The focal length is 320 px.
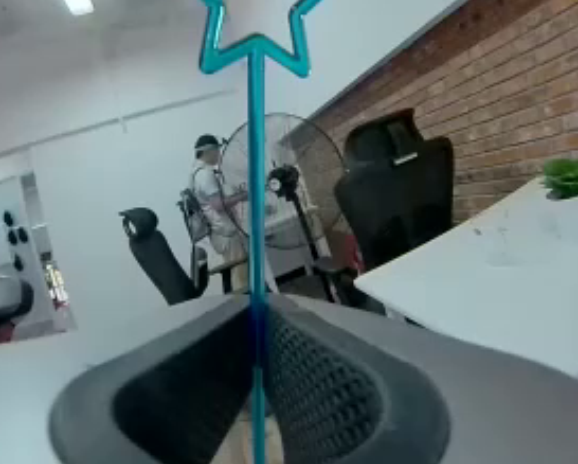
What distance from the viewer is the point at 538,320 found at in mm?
415

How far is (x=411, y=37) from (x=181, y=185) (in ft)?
8.482

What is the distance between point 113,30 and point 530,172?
149.77 inches

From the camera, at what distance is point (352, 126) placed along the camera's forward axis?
80.45 inches

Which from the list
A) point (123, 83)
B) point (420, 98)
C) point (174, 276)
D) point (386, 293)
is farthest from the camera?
point (123, 83)

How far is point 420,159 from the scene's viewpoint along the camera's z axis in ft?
3.689

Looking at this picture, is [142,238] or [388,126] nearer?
[388,126]

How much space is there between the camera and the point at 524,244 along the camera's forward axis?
64.4cm

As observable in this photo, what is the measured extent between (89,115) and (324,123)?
2.384 metres

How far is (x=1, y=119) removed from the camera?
2451mm

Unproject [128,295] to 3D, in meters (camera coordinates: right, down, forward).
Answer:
(-1.574, 0.689, 3.041)

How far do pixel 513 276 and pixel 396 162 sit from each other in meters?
0.616

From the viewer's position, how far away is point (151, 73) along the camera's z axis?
2907 millimetres

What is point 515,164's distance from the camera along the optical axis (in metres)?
1.094

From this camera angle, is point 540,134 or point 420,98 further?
point 420,98

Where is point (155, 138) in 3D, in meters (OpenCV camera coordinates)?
(-1.366, -0.912, 3.001)

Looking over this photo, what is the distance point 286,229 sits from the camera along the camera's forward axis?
205.3cm

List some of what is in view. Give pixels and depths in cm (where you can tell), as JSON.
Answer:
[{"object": "star stick", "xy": [255, 11], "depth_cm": 241.9}, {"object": "white table", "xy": [574, 255]}]
